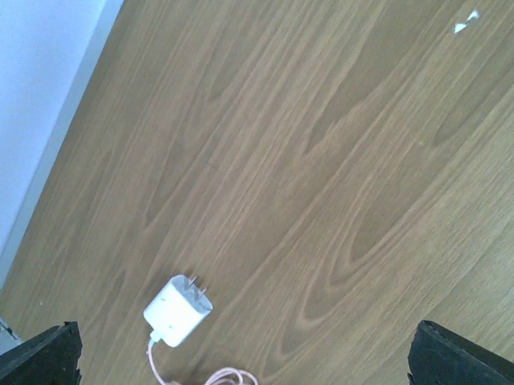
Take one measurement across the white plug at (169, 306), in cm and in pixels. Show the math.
True size ≈ 4.3 cm
Edges: (156, 294), (194, 330)
Size in pixels = √((194 − 156)² + (330 − 294)²) = 52 px
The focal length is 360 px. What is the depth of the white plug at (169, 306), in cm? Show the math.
Depth = focal length × true size ÷ size in pixels = 360 × 4.3 ÷ 52 = 29.8 cm
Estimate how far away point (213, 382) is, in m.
0.31
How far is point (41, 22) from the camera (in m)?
0.30
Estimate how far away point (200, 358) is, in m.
0.32
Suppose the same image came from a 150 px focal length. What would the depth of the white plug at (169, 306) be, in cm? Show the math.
Depth = focal length × true size ÷ size in pixels = 150 × 4.3 ÷ 52 = 12.4 cm
